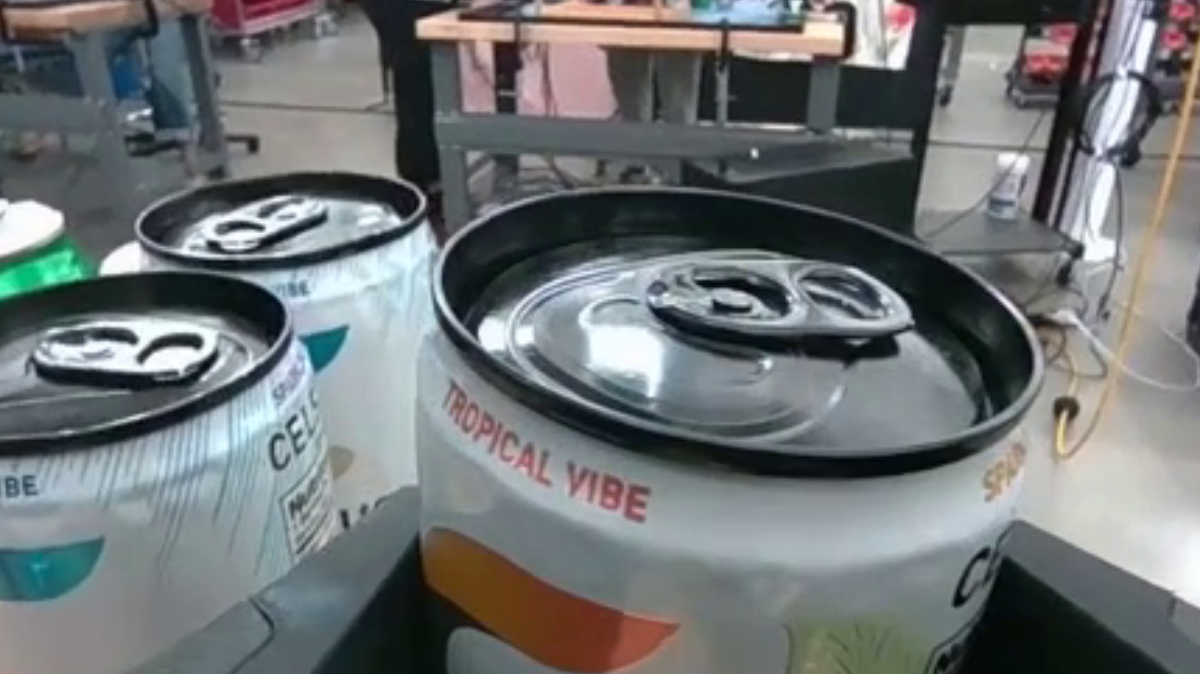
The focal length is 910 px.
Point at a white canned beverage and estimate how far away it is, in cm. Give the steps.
Location: (731, 384)
Opposite edges: (423, 539), (1000, 539)
Size in the image = 1000 − 423 = 577 px
True size ≈ 4.8 cm
Depth = focal length × true size / size in the image = 910 × 4.8 / 577 = 7.6 cm
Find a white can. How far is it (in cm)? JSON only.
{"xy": [317, 233], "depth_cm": 17.3}
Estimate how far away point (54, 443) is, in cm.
10.8
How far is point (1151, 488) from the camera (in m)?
2.04
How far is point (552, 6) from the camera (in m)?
2.70
